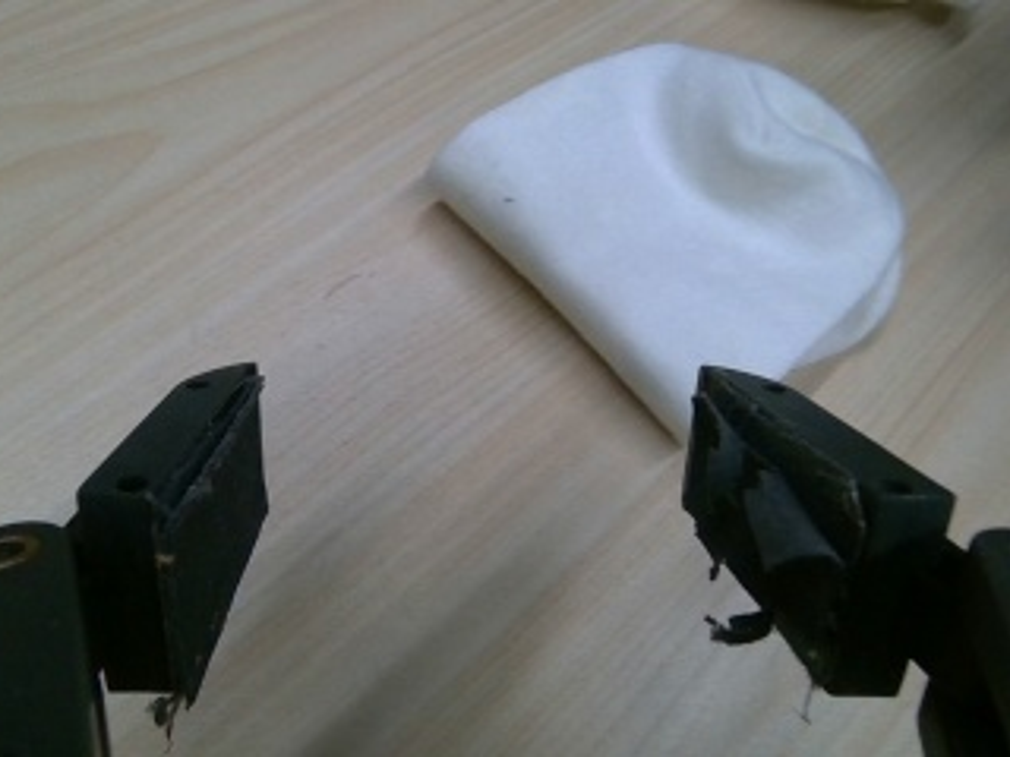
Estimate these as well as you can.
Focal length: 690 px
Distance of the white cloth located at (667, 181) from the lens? ~15.4 cm
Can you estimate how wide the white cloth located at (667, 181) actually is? ~8.6 cm
